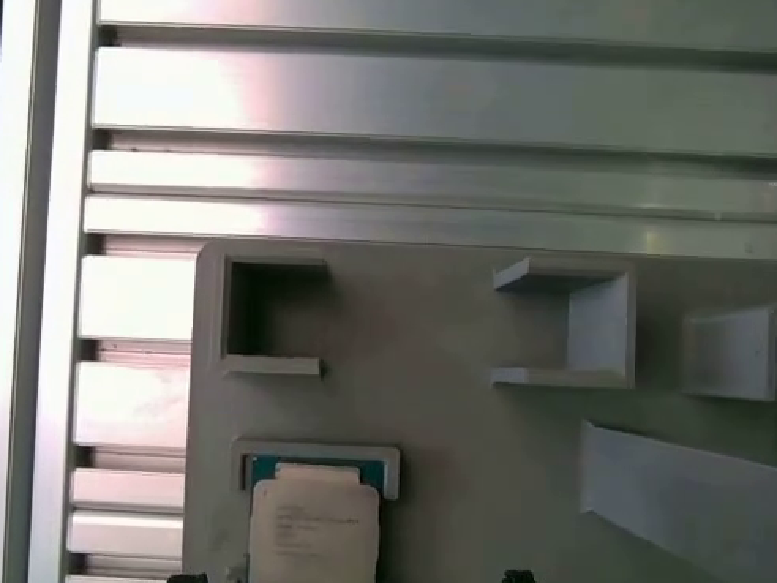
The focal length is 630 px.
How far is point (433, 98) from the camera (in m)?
0.234
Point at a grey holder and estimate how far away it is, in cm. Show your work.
Position in the image: (758, 353)
Endpoints: (754, 308), (754, 398)
Apparent size = 398 - 308 = 90 px
True size ≈ 2.7 cm
Depth = focal length * true size / apparent size = 630 * 2.7 / 90 = 18.9 cm
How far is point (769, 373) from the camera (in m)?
0.184
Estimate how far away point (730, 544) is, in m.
0.143
